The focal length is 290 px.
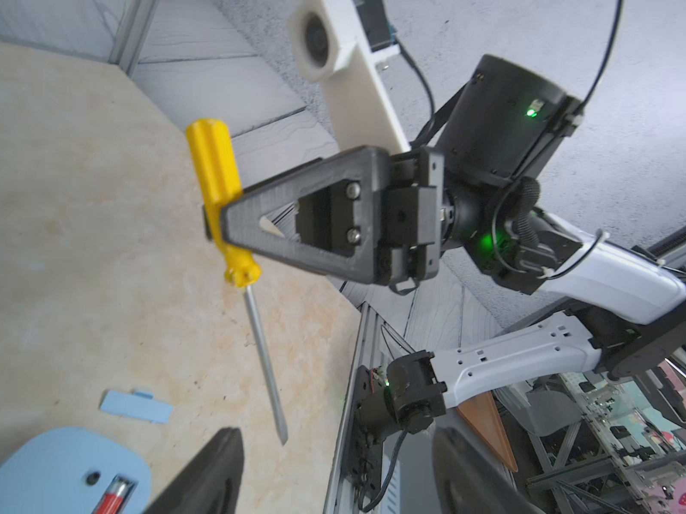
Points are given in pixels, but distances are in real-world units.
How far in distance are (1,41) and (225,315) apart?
468 millimetres

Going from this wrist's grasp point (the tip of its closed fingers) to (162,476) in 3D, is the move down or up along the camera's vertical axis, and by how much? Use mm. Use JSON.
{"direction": "down", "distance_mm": 123}

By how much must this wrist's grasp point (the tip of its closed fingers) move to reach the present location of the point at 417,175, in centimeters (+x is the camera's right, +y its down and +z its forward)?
(4.0, -9.1, 4.9)

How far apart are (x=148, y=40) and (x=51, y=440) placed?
0.682 metres

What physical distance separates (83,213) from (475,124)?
408 millimetres

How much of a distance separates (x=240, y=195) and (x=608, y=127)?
2.328 feet

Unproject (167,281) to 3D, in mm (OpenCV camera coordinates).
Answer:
(-222, 30, 351)

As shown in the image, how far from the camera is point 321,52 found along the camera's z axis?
0.148 meters

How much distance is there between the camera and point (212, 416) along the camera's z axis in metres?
0.292

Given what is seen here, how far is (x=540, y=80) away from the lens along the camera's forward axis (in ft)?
0.545

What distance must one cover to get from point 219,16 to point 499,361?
0.741 m

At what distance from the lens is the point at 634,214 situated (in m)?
0.608

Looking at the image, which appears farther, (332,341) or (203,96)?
(203,96)

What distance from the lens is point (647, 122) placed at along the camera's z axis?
0.552 meters

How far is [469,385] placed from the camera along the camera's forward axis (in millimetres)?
384

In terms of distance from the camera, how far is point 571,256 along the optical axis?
0.860 feet

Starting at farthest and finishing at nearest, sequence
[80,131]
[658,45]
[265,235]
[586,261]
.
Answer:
[658,45]
[80,131]
[586,261]
[265,235]

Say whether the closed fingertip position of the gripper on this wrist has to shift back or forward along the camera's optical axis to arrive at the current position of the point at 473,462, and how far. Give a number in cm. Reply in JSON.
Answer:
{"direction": "back", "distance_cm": 1.9}

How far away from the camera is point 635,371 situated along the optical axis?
35.6cm

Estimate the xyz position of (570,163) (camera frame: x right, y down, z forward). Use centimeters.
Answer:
(43.8, -16.8, 59.1)

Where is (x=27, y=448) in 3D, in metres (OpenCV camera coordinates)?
(-0.200, 0.113, 0.165)

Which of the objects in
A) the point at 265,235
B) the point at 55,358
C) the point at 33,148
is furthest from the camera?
the point at 33,148

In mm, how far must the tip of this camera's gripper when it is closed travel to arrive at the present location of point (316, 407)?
353

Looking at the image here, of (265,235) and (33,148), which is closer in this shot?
(265,235)

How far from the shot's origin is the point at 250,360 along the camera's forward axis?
0.372m

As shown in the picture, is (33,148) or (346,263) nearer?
(346,263)

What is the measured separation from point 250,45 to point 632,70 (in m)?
0.684
